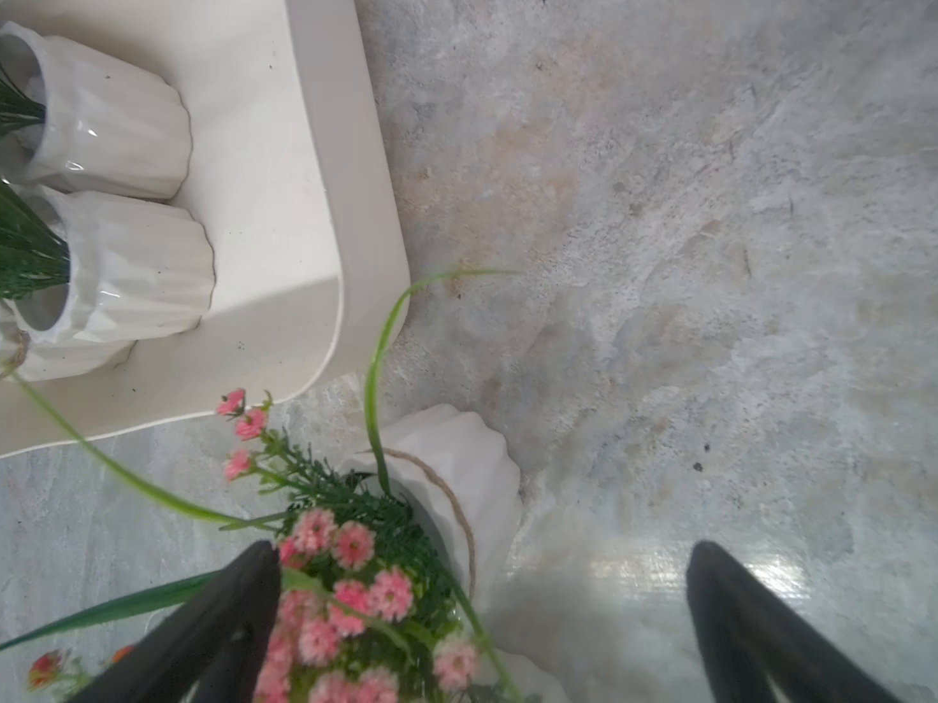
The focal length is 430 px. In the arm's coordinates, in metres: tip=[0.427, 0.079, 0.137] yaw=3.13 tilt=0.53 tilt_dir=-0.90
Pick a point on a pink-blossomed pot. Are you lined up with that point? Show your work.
Pink-blossomed pot: at (136, 293)
Where the gripper would land: (581, 414)
Error right in the picture ≈ -0.263 m
Error up in the picture ≈ 0.055 m
Picture right, in the arm's axes = (cos(yaw), sin(yaw)) = (cos(3.13), sin(3.13)) = (-1.000, 0.012)
Picture up, in the arm's axes = (-sin(yaw), cos(yaw)) = (-0.012, -1.000)
Move = error right * picture right + error up * picture up = -0.263 * (-1.000, 0.012) + 0.055 * (-0.012, -1.000) = (0.262, -0.058) m
New position = tip + move = (0.427, 0.079) + (0.262, -0.058) = (0.689, 0.021) m
Length of the move = sqrt(0.262^2 + (-0.058)^2) = 0.268 m
Lined up (within 0.02 m)? 0.268 >= 0.02, so no
